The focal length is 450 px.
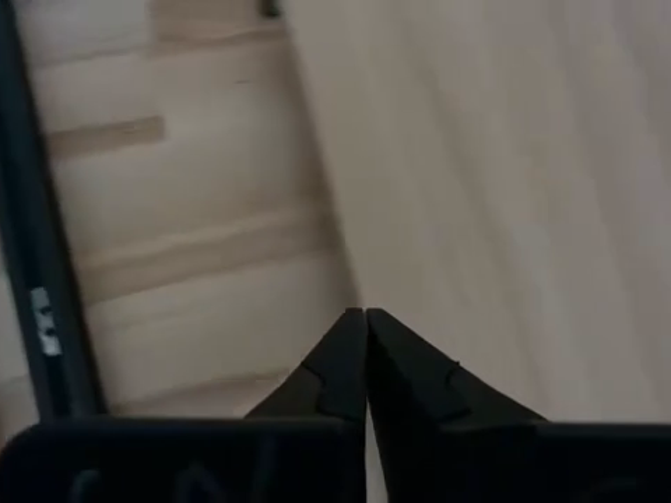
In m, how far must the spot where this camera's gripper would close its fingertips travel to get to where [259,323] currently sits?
0.113

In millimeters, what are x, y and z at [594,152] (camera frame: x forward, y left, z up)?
(205, -117, 44)

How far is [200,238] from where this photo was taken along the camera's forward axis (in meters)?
0.212

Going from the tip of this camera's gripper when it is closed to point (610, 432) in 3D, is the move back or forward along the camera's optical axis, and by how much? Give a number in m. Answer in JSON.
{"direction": "back", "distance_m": 0.075}

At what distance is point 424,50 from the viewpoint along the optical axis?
19.7cm

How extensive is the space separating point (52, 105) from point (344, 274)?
159mm

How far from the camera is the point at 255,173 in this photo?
0.220 meters

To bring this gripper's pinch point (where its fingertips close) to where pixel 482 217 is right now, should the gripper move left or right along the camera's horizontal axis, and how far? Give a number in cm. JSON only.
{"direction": "right", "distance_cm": 5.5}

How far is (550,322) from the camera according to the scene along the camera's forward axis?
0.194 meters

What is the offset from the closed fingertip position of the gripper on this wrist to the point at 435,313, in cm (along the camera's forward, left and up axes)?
(7.7, -3.3, -0.5)

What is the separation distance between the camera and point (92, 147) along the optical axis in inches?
8.24

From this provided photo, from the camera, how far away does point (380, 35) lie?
0.638ft

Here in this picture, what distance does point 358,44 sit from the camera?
19.3 cm

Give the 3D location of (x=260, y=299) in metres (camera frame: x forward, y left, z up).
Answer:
(0.214, 0.036, -0.023)

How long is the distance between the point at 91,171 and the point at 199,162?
1.94 inches

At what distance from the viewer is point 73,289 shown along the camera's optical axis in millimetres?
194

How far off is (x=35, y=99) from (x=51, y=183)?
0.139 ft

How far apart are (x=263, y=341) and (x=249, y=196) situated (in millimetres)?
70

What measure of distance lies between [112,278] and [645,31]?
0.902 ft

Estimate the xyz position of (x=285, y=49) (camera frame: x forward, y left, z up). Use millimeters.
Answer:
(228, 25, 102)

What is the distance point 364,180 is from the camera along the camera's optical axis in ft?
0.615

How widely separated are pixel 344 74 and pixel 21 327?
171 mm
